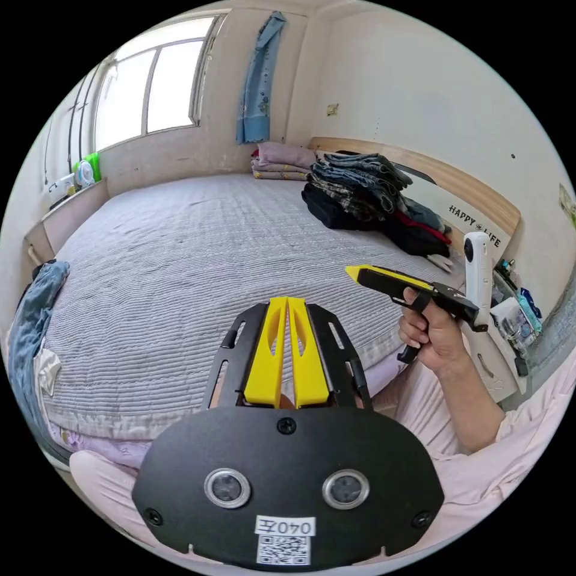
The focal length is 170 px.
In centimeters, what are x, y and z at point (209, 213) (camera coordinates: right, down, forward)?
(-44.4, -42.5, 85.6)

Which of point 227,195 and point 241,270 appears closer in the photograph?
point 241,270

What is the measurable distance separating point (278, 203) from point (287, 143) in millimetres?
1637

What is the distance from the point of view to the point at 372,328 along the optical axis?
42.2cm

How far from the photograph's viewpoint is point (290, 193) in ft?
4.30

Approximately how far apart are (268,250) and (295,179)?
63.96 inches

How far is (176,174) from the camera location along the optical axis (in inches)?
65.22

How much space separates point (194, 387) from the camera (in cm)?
25.8

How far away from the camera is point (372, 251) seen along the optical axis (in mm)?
744

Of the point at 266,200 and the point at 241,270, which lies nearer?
the point at 241,270

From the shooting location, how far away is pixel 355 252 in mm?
704

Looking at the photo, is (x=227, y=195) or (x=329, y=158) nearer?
(x=329, y=158)

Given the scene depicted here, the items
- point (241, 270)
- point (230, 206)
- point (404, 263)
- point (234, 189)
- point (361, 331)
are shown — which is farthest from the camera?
point (234, 189)

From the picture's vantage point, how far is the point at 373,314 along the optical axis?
454 millimetres

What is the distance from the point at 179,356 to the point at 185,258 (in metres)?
0.37

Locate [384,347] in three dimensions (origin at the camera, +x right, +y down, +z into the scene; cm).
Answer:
(25.4, 15.5, 38.8)

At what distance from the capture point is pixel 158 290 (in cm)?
41.6

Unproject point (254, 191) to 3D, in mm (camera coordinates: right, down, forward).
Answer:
(-277, -789, 1255)

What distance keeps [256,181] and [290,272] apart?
1530mm

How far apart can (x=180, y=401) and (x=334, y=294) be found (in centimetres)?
46.3

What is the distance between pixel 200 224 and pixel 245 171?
1.77 metres

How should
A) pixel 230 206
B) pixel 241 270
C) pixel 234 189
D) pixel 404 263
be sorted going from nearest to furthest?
pixel 241 270 < pixel 404 263 < pixel 230 206 < pixel 234 189

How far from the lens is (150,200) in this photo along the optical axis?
108.7 centimetres
